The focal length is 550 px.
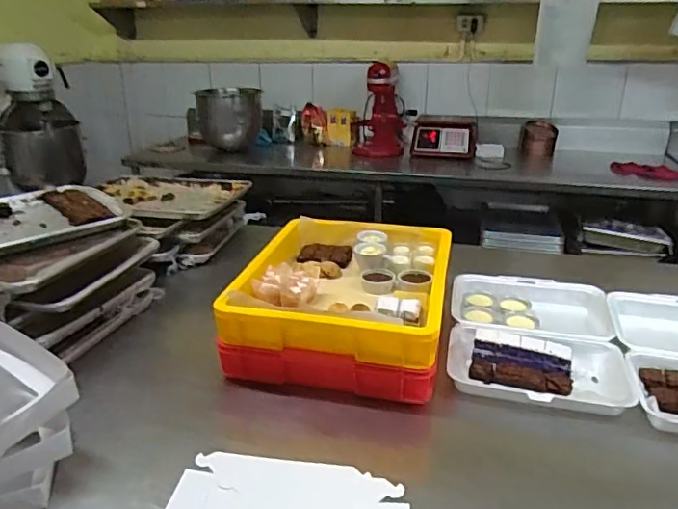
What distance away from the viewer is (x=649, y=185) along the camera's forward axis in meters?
2.31

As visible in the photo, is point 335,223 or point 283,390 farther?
point 335,223

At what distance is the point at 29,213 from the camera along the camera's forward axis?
119.2 centimetres

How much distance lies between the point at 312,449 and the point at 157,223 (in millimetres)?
786

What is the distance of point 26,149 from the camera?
2.46 metres

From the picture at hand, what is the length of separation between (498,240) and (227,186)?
3.988ft

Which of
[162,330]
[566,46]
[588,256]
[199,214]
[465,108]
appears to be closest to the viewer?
[162,330]

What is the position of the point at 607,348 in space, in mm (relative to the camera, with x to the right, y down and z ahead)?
(458, 161, 952)

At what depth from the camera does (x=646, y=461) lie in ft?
2.46

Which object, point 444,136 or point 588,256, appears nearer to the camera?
point 588,256

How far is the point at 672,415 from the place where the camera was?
2.619 feet

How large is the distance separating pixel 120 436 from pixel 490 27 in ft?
8.21

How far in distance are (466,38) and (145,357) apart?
2354 millimetres

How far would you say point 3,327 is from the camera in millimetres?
773

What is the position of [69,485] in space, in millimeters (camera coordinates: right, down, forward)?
(-352, 302, 703)

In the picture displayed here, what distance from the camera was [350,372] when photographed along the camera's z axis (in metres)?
0.85

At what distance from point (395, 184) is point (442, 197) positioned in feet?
0.84

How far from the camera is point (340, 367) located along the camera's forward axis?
850 mm

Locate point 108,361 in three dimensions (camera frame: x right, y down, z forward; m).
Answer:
(-0.418, 0.194, 0.975)

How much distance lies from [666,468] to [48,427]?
32.32 inches

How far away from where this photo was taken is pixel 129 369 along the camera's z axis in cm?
95.6

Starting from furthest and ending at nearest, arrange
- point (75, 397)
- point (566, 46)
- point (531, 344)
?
point (566, 46), point (531, 344), point (75, 397)

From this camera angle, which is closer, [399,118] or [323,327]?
[323,327]
